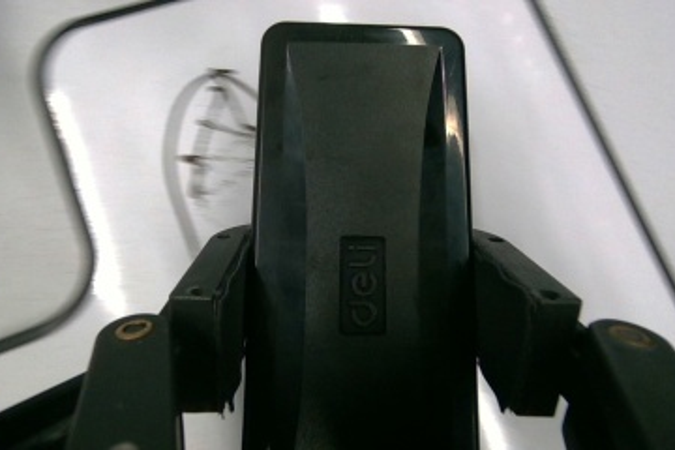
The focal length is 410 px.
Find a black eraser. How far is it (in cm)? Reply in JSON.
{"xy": [360, 233], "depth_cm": 7.8}
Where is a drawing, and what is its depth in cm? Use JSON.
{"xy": [209, 141], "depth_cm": 12.0}
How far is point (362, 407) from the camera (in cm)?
7.3
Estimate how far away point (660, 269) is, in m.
0.13
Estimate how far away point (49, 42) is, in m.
0.12
